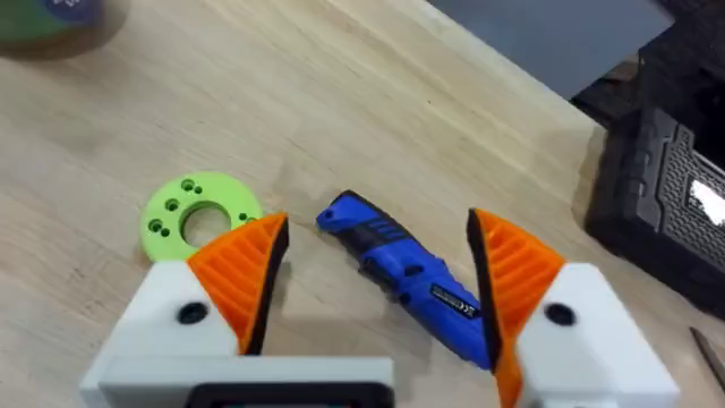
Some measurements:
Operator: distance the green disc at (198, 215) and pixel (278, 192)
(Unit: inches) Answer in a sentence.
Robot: A string stretched from the green disc at (198, 215) to pixel (278, 192) would measure 2.7 inches.
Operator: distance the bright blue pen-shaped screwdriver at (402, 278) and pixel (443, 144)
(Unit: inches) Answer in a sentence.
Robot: A string stretched from the bright blue pen-shaped screwdriver at (402, 278) to pixel (443, 144) would measure 6.4 inches.
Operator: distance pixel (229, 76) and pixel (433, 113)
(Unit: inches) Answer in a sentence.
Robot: A string stretched from pixel (229, 76) to pixel (433, 113) would measure 8.2 inches.
